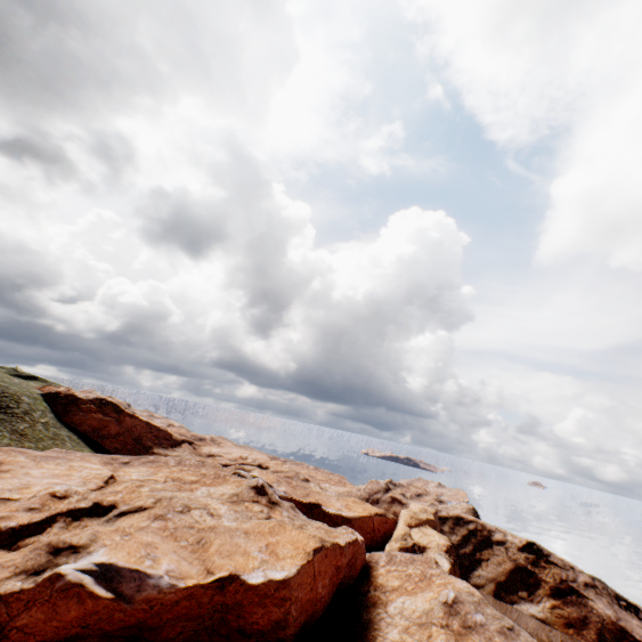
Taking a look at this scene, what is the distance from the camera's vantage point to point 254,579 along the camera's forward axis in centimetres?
2687

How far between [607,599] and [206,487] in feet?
209

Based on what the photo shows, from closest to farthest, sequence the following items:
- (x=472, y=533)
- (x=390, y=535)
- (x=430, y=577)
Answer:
(x=430, y=577), (x=390, y=535), (x=472, y=533)

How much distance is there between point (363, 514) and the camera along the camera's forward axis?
193 feet

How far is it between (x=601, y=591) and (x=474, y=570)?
18.6 meters

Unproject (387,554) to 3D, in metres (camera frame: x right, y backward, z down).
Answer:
(8.94, -47.92, 31.90)

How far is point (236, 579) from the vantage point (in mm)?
26207

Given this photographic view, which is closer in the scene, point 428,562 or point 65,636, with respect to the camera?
point 65,636

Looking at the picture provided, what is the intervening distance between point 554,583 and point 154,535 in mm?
61443

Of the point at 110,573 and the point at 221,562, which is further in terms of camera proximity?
the point at 221,562

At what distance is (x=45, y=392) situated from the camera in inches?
2371

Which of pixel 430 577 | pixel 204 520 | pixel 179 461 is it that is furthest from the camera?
pixel 179 461

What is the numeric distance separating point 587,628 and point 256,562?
53852 mm

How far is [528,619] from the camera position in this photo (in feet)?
172

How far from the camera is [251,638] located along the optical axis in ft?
91.4

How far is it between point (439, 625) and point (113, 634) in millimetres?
29223

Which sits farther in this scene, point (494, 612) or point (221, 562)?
point (494, 612)

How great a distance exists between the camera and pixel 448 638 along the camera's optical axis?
1286 inches

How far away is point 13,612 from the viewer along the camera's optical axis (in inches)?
770

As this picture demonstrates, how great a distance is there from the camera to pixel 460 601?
35622 mm

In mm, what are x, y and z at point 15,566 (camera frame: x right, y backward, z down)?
(-18953, -21944, 15313)

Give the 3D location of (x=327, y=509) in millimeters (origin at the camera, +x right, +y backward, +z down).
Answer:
(1093, -57564, 30707)

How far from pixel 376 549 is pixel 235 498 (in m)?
28.0
